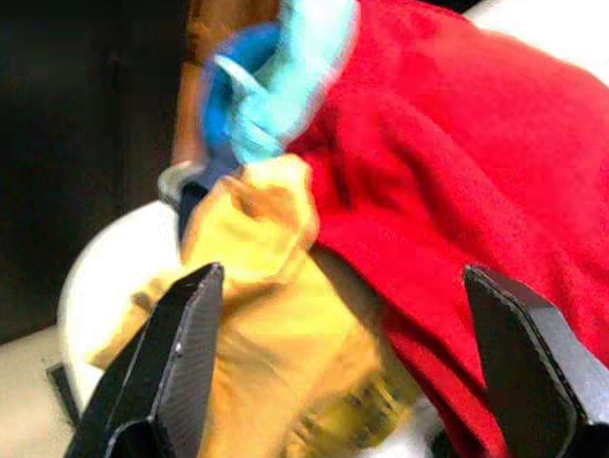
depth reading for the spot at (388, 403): 20.8 cm.
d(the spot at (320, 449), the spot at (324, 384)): 3.5 cm.
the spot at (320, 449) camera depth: 20.9 cm.
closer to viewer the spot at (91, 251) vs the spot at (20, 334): The spot at (91, 251).
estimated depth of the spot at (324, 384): 19.6 cm.
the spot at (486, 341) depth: 10.3 cm.
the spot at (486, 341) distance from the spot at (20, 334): 90.5 cm.
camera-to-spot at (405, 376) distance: 20.6 cm.
